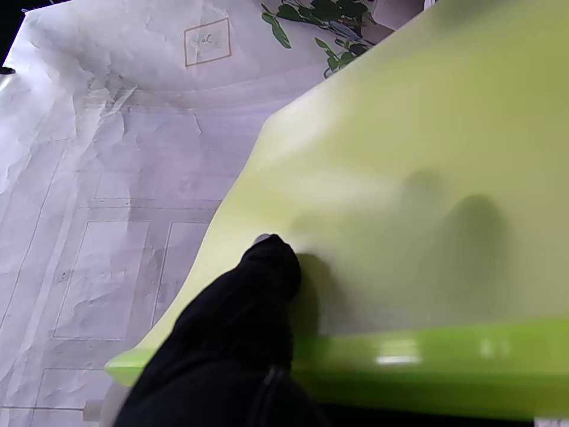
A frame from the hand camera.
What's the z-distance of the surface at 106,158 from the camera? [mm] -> 719 mm
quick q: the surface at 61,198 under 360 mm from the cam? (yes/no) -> No
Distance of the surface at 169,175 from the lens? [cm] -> 69.0 cm
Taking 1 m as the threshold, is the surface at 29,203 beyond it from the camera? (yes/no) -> No
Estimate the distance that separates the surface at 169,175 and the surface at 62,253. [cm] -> 24.4 cm
